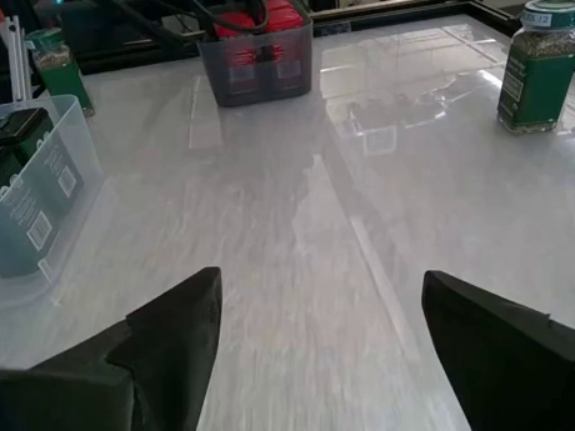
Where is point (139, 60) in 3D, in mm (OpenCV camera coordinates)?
(-264, -276, 724)

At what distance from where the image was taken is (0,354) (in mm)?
260

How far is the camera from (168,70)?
2.244 feet

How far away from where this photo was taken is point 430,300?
4.01 inches

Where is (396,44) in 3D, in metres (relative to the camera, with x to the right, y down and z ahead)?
(0.175, -0.274, 0.651)

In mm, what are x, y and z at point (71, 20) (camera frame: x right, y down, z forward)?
(-421, -381, 789)

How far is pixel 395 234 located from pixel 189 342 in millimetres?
248

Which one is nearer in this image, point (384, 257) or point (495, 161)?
point (384, 257)

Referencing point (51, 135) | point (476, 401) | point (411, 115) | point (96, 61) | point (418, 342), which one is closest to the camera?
point (476, 401)

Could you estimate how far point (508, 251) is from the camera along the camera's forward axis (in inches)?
11.02

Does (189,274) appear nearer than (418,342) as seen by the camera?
No

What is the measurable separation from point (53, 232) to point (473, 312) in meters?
0.354

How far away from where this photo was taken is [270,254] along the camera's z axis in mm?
305

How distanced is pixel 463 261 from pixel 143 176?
30.9cm

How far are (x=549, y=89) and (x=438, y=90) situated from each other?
0.147m

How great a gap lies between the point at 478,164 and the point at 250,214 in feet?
0.683

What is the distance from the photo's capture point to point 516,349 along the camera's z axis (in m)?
0.070

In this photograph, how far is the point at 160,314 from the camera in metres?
0.077

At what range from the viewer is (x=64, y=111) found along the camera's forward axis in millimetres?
388

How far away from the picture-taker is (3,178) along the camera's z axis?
28.9 cm

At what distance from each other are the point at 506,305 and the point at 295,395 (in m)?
0.160

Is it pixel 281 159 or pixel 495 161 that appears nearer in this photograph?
pixel 495 161

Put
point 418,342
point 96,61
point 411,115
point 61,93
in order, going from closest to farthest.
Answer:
1. point 418,342
2. point 411,115
3. point 61,93
4. point 96,61
